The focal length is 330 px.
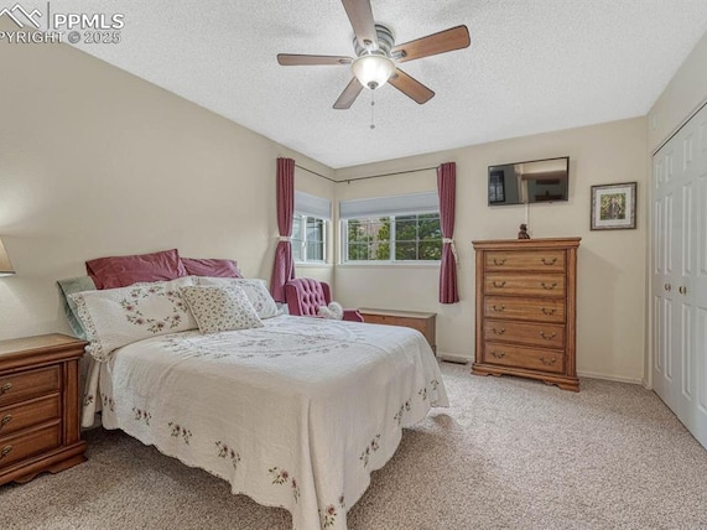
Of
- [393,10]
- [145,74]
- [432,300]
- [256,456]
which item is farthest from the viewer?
[432,300]

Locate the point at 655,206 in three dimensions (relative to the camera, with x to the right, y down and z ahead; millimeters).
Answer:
(2661, -516, 2821)

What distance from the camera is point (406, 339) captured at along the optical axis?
212 centimetres

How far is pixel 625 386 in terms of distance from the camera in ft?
9.88

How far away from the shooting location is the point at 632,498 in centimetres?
157

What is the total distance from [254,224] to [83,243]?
58.8 inches

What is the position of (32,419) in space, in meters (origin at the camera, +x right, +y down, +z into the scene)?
(-1.65, 0.80, 1.78)

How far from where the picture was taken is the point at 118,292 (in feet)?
7.00

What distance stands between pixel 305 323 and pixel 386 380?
102cm

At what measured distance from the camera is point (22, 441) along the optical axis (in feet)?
5.72

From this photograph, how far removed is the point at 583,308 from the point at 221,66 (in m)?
3.96

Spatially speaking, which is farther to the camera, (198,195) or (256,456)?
(198,195)

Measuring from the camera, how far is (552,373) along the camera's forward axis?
305 centimetres

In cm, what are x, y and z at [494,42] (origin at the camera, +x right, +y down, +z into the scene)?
(91, -142, 209)

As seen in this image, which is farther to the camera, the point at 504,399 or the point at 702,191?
the point at 504,399

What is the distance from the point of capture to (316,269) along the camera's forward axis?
4541mm

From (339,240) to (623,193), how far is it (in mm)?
3325

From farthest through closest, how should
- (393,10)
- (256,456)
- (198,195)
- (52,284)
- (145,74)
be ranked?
(198,195) > (145,74) > (52,284) > (393,10) > (256,456)

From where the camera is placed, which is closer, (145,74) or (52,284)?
(52,284)

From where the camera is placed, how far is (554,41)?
2.05m

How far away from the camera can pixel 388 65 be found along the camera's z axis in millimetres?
1861

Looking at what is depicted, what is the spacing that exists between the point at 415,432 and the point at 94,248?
256 cm

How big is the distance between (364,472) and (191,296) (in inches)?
63.3
